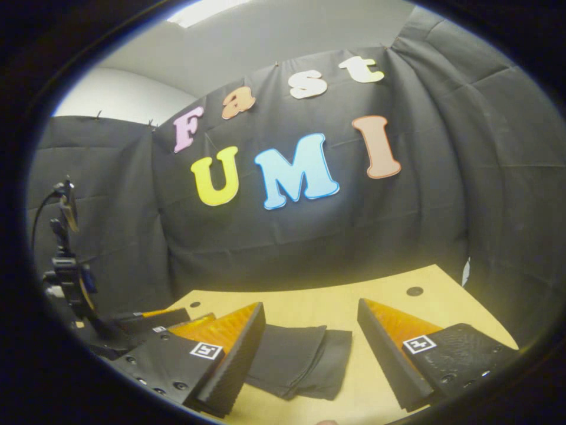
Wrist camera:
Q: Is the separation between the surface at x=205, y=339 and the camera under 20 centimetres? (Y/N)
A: Y.
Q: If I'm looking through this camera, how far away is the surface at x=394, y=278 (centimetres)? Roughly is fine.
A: Around 56 centimetres.
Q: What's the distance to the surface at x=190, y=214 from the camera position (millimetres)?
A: Around 995 millimetres.
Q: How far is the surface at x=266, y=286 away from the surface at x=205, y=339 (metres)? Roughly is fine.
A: Around 0.85 metres.
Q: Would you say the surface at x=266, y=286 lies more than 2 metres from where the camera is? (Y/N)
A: N.
